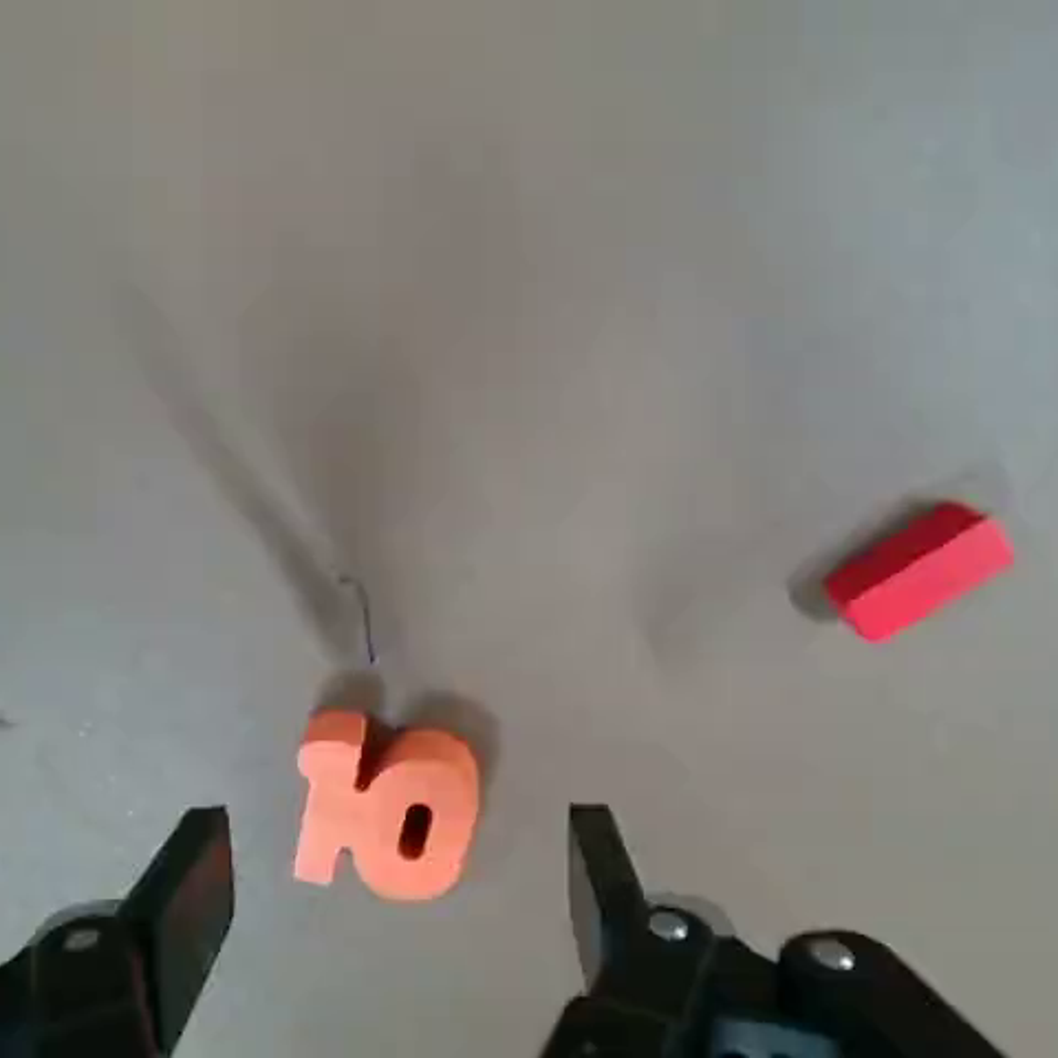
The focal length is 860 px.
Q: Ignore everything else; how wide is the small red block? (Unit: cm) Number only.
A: 1.6
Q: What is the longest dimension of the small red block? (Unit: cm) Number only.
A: 3.3
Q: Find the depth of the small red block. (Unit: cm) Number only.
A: 16.3
